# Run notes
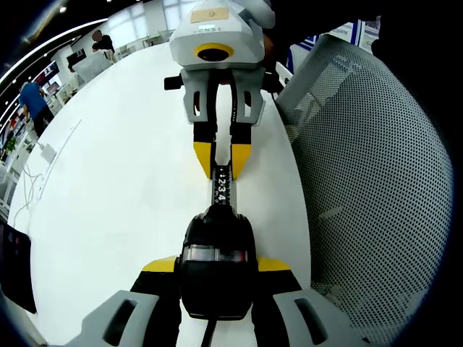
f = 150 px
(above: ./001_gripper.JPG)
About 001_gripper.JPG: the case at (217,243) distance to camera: 8 cm
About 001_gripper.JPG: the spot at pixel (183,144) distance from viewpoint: 22 cm
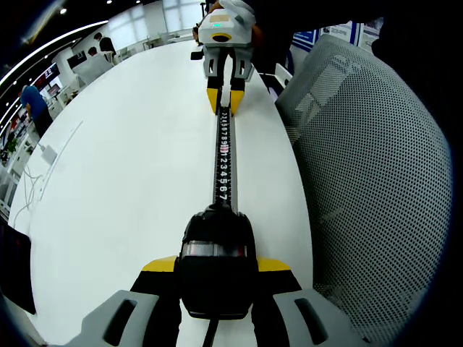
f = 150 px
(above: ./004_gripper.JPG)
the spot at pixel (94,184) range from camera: 19 cm
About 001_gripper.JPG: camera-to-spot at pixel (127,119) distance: 27 cm
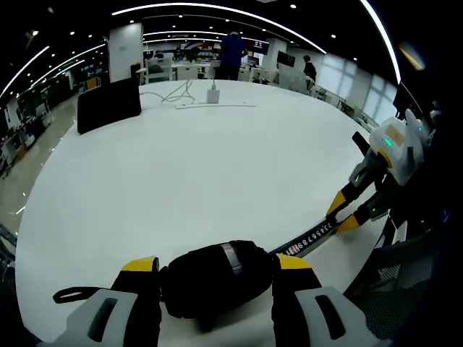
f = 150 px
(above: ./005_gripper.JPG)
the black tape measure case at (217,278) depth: 7 cm
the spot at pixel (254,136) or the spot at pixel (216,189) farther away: the spot at pixel (254,136)
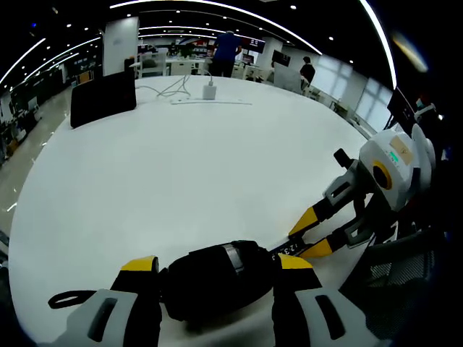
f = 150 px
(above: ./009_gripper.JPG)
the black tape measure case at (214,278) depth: 7 cm
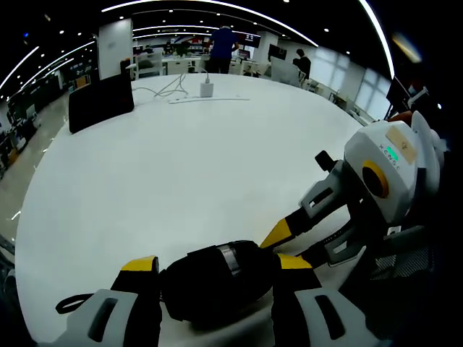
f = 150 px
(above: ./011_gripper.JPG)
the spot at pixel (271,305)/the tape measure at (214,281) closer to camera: the tape measure at (214,281)
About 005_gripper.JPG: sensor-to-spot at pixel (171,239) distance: 16 cm
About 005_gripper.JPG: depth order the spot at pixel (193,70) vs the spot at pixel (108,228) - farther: the spot at pixel (193,70)
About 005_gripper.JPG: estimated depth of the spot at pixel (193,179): 23 cm
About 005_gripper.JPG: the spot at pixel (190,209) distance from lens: 20 cm
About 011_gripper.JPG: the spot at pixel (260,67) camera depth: 276 cm
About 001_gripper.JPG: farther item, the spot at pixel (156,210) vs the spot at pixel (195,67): the spot at pixel (156,210)
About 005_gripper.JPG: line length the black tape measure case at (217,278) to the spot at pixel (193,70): 326 cm
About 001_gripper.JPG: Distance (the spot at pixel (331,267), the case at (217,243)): 16 cm
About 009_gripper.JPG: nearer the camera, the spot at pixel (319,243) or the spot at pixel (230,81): the spot at pixel (319,243)
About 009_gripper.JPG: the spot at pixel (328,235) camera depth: 15 cm
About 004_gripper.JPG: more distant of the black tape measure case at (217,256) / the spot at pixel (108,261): the spot at pixel (108,261)
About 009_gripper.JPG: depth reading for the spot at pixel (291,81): 123 cm
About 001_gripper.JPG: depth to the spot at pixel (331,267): 13 cm
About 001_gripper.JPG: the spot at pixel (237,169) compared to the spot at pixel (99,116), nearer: the spot at pixel (237,169)
